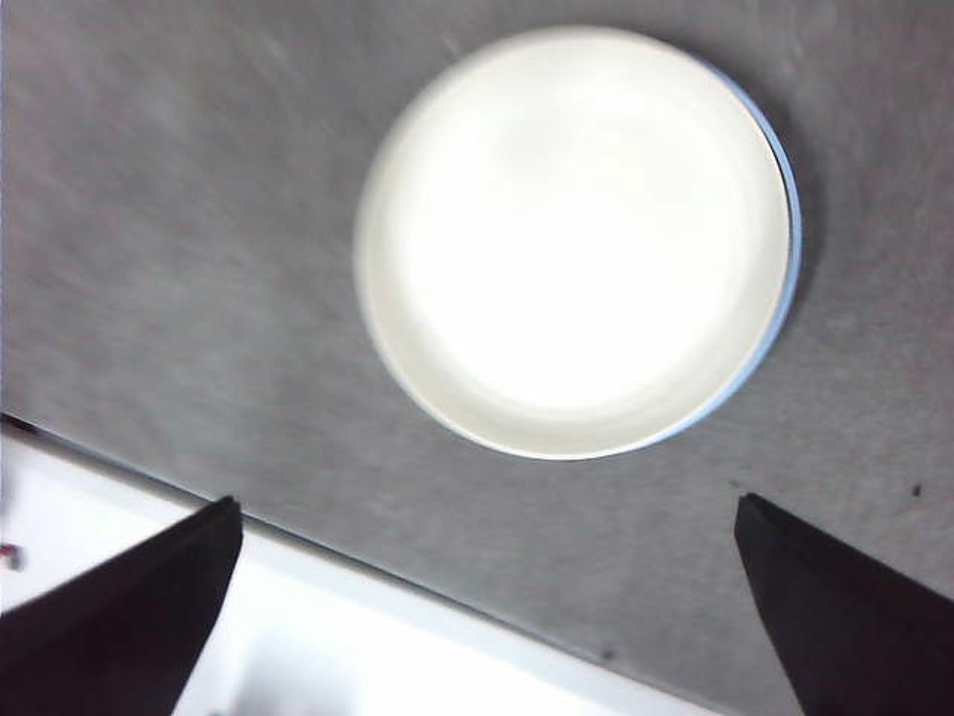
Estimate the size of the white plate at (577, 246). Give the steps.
Real span ≈ 22.2 cm
Edges: (355, 264), (798, 220)
Span in pixels = √((798 − 355)² + (264 − 220)²) = 445 px
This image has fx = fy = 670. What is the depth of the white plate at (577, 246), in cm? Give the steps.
Depth = focal length × real span ÷ span in pixels = 670 × 22.2 ÷ 445 = 33.4 cm
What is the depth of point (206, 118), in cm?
42.8
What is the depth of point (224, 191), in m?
0.42
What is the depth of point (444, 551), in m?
0.38
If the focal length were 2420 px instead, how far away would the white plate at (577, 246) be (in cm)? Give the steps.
Depth = focal length × real span ÷ span in pixels = 2420 × 22.2 ÷ 445 = 120.7 cm
